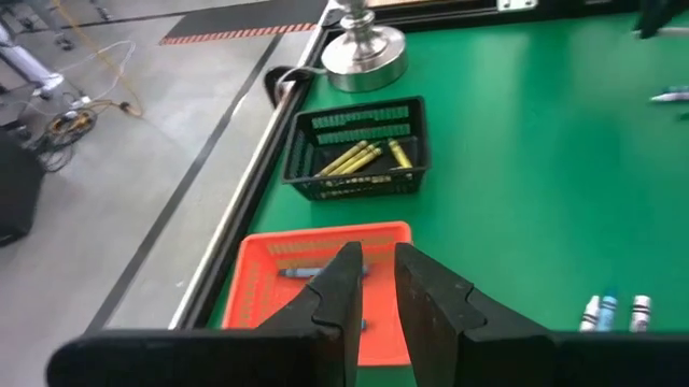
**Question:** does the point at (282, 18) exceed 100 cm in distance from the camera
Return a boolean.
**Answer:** true

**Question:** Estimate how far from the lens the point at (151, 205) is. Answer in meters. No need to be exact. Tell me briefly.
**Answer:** The point at (151, 205) lies at roughly 1.73 m from the camera.

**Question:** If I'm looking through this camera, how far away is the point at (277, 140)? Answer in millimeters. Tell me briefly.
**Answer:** Relative to the camera, the point at (277, 140) sits at a depth of 468 mm.

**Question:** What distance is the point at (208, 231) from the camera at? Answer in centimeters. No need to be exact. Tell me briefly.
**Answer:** The camera sees the point at (208, 231) at a depth of 153 cm.

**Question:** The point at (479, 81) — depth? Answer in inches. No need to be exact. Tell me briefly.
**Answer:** In camera coordinates, the point at (479, 81) has a depth of 18 in.

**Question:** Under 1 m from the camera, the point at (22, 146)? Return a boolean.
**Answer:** false

